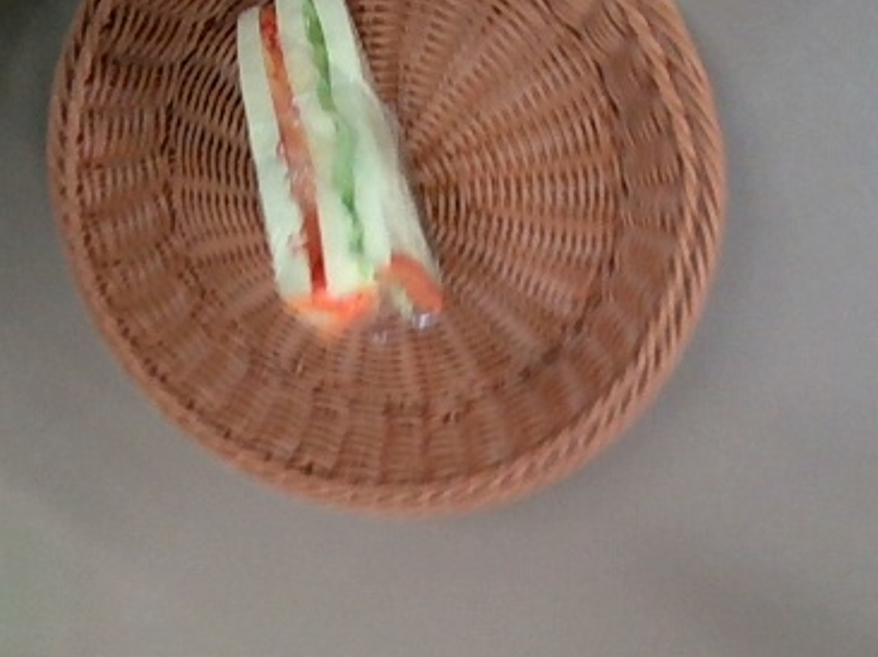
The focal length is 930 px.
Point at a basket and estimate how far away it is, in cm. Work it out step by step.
Position in the image: (538, 75)
Endpoints: (94, 316), (681, 22)
Size in the image = sqrt((681 - 94)**2 + (316 - 22)**2) = 657 px
True size ~ 28.6 cm
Distance from the camera = focal length * true size / size in the image = 930 * 28.6 / 657 = 40.5 cm
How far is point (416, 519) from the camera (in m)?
0.51
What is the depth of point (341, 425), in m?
0.47
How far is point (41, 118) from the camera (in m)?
0.47
